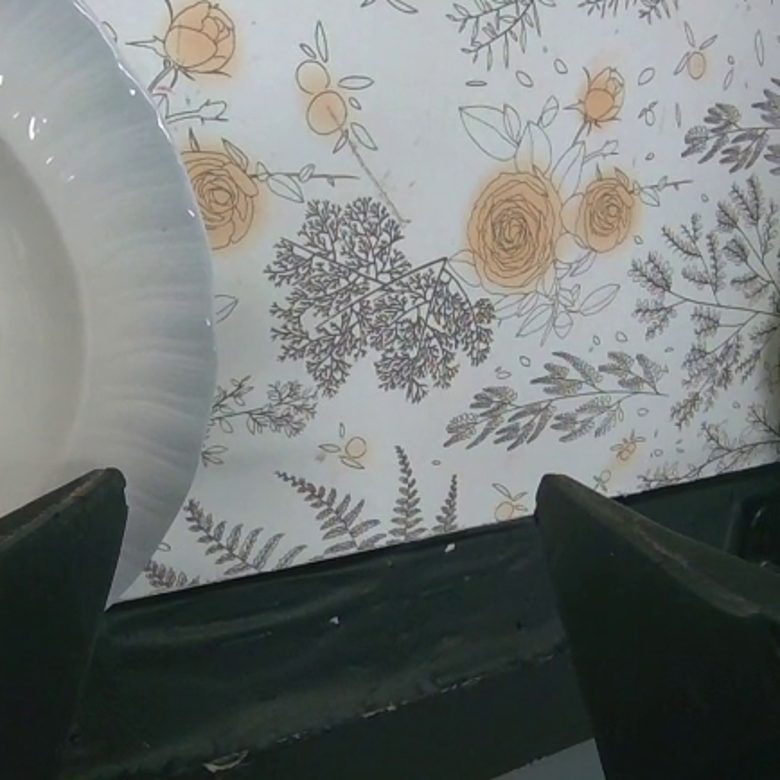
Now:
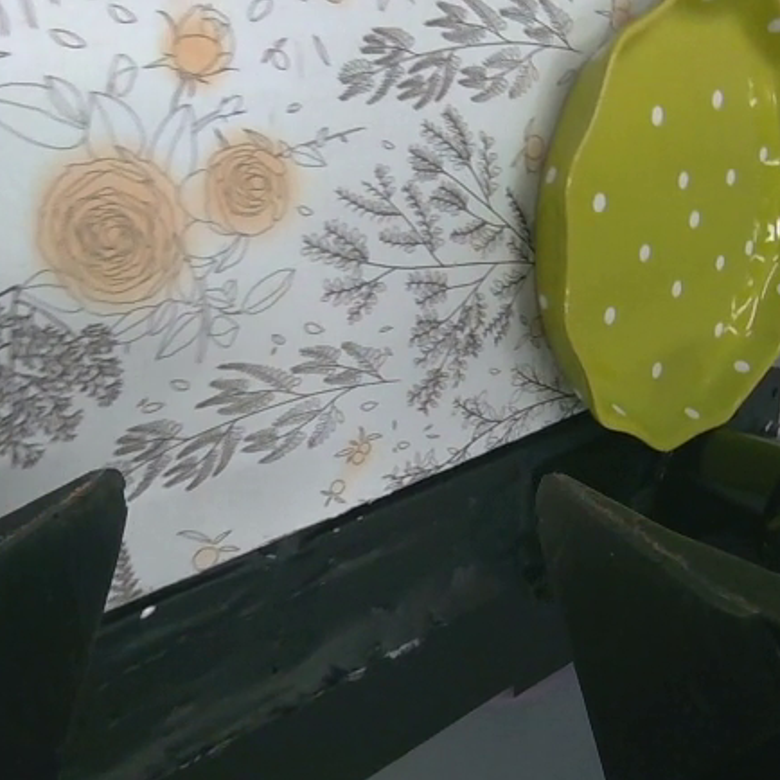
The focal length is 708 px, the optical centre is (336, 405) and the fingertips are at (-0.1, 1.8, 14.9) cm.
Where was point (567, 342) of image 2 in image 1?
out of view
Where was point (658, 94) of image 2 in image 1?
out of view
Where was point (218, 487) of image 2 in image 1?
[527, 453]
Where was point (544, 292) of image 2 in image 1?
out of view
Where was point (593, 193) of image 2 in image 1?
out of view
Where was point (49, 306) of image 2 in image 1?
[461, 278]
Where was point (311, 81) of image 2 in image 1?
[666, 138]
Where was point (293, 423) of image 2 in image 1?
[589, 413]
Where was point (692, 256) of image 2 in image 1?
out of view
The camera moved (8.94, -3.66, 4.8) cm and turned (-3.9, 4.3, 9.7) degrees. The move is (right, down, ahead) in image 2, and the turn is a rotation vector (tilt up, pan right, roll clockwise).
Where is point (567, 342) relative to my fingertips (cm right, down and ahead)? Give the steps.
In image 1: out of view, so can't triangulate
Estimated depth ≈ 26.6 cm
Right of the camera = (x - centre x) * depth / focal length = (567 - 336) * 26.6 / 708 = 8.7 cm
Down from the camera = (y - centre y) * depth / focal length = (342 - 405) * 26.6 / 708 = -2.4 cm
Offset = (right, down, depth) - fingertips = (8.7, -2.4, 26.6) - (-0.1, 1.8, 14.9) = (8.8, -4.2, 11.7) cm
If I closed now, would that point be between the fingertips? no
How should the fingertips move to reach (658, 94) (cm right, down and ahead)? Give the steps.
In image 1: out of view, so can't triangulate
Estimated depth ≈ 28.0 cm
Right of the camera ≈ 12.9 cm
Down from the camera ≈ -12.5 cm
Offset = (right, down, depth) - fingertips = (12.9, -12.5, 28.0) - (-0.1, 1.8, 14.9) = (13.0, -14.3, 13.1) cm
If I closed now, would that point be between the fingertips? no
